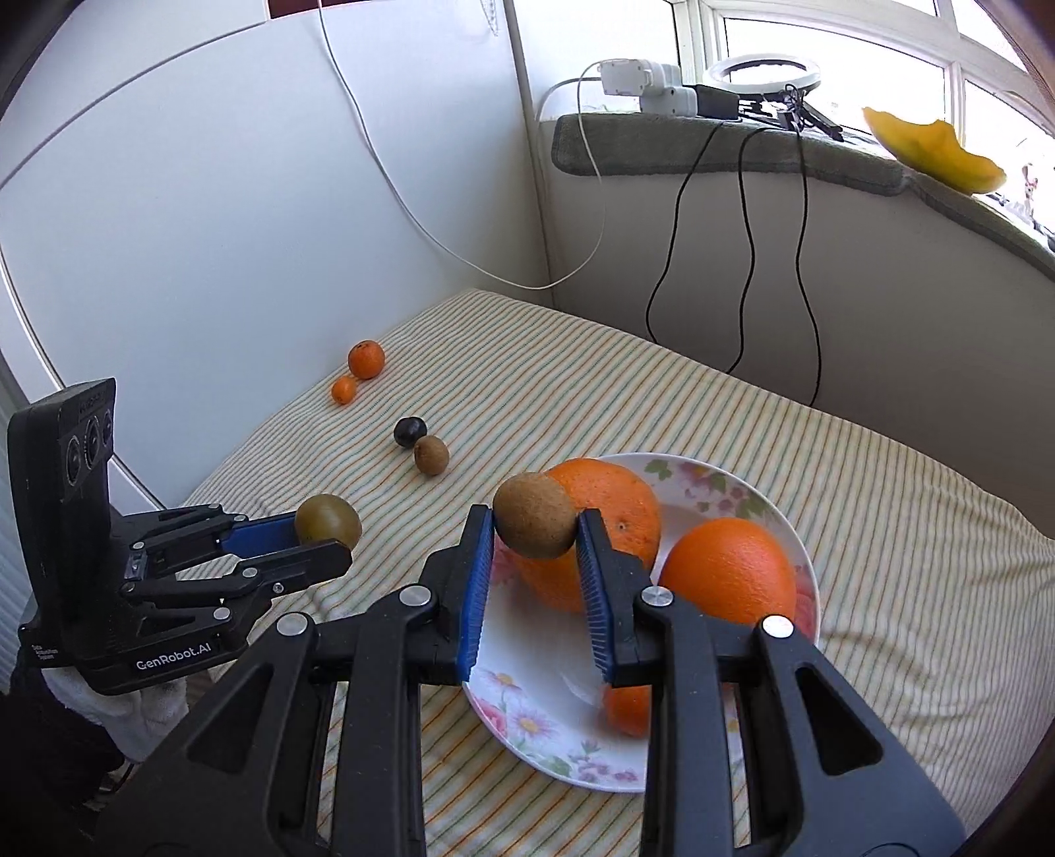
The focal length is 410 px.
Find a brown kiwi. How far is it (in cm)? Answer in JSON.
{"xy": [533, 505], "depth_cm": 11.5}
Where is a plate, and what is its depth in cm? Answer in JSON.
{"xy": [540, 725], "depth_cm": 13.7}
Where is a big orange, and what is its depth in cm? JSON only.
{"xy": [614, 508], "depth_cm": 16.6}
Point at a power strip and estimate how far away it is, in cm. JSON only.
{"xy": [651, 80], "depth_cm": 31.7}
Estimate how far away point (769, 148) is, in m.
0.277
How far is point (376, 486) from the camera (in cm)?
28.2
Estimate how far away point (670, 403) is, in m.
0.297
